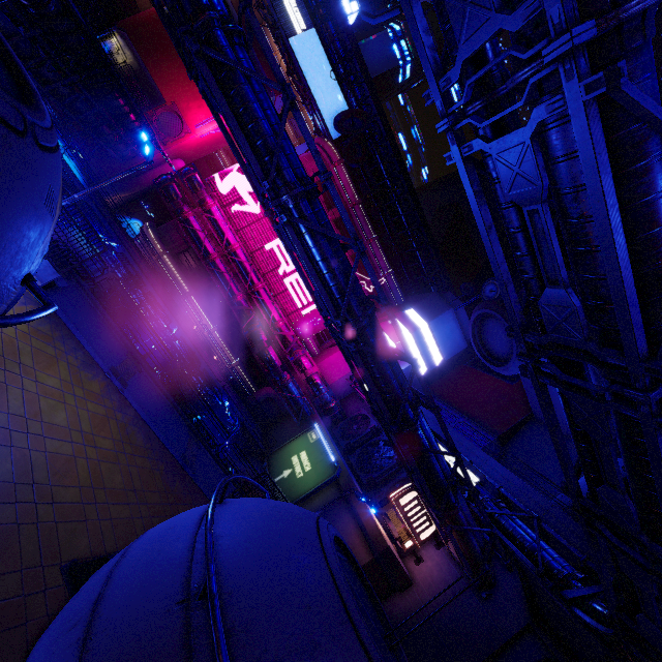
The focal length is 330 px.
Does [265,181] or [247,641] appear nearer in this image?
[247,641]

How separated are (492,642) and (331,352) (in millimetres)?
30819

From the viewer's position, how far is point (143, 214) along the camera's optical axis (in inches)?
1889

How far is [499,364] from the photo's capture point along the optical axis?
2548 centimetres

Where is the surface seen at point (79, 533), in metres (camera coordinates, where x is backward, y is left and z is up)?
(-7.86, 5.98, -4.80)

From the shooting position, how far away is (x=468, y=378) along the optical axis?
139 ft

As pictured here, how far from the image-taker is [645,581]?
25.6 feet

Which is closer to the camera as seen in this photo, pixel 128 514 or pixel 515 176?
pixel 515 176

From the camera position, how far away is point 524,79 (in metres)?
4.56

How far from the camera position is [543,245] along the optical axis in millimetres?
5520

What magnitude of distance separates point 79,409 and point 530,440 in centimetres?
3517

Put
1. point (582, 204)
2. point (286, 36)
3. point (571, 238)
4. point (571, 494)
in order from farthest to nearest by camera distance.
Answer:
point (286, 36)
point (571, 494)
point (571, 238)
point (582, 204)

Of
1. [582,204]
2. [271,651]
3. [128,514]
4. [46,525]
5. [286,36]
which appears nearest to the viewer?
[271,651]

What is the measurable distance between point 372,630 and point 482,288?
42055 millimetres

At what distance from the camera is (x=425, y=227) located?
165 ft

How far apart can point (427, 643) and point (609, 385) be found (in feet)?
56.6

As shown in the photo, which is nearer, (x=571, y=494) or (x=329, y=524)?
(x=329, y=524)

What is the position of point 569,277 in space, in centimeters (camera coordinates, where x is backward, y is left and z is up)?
(-2572, -1853, 414)

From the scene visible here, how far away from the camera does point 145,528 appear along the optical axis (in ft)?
33.0

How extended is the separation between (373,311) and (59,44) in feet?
90.7

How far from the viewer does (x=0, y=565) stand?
600 cm

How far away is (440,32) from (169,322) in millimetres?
95246

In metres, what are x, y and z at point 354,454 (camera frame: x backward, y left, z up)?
(-29.17, -2.05, -10.89)
